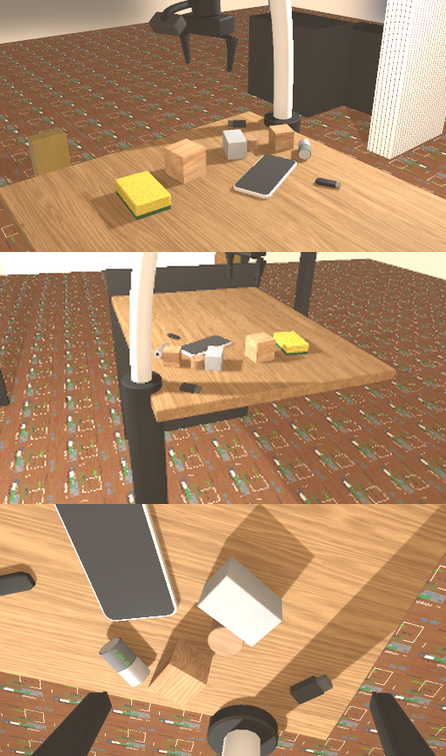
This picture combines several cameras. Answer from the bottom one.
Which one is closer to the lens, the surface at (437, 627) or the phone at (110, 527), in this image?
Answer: phone at (110, 527)
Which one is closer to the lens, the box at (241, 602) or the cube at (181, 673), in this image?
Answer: box
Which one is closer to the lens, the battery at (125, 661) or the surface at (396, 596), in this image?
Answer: surface at (396, 596)
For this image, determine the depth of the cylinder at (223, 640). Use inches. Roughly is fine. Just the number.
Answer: 13
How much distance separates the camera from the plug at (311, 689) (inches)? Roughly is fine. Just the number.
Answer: 15
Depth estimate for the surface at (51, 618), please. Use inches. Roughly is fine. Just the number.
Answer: 15
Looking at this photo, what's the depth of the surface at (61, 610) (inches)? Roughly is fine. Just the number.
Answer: 14
